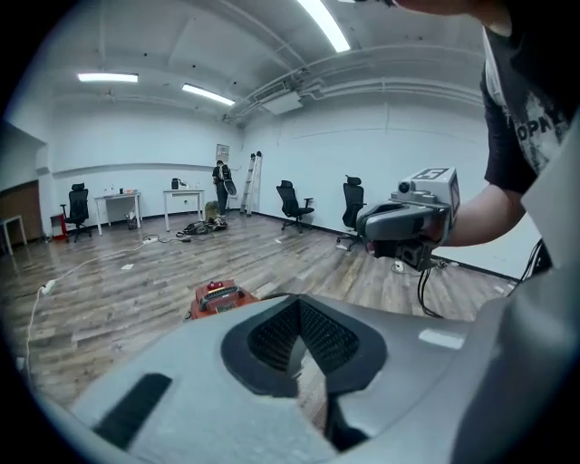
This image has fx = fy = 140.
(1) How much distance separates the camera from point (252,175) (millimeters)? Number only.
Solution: 3926
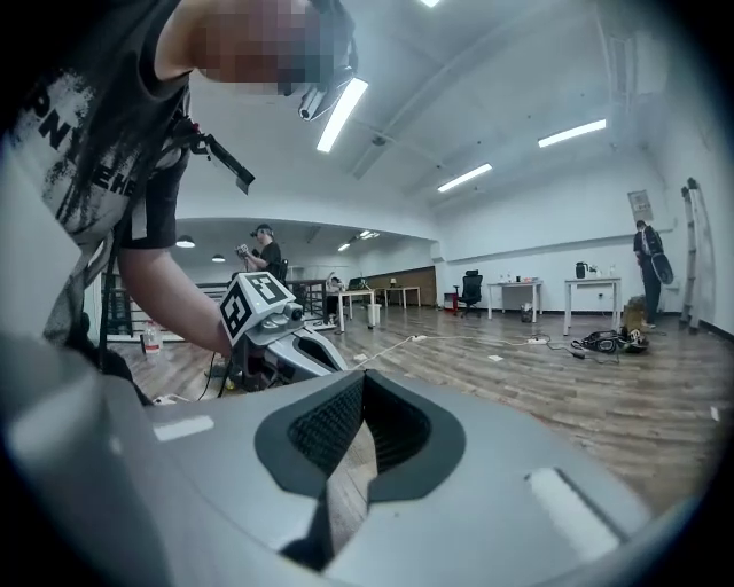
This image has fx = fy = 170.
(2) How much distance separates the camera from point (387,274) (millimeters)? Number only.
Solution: 6929
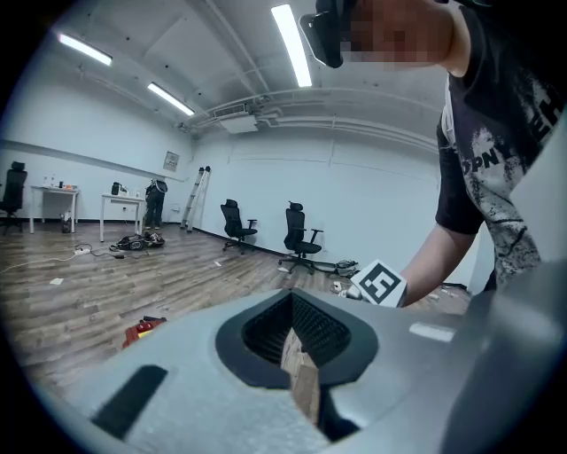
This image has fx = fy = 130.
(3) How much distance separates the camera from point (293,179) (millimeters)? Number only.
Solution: 2864
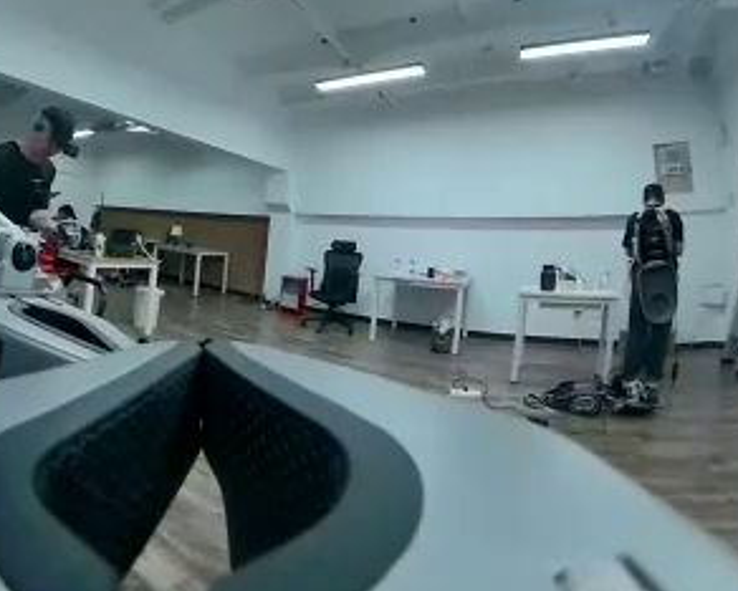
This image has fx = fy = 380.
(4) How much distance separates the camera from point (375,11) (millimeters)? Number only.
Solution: 3513
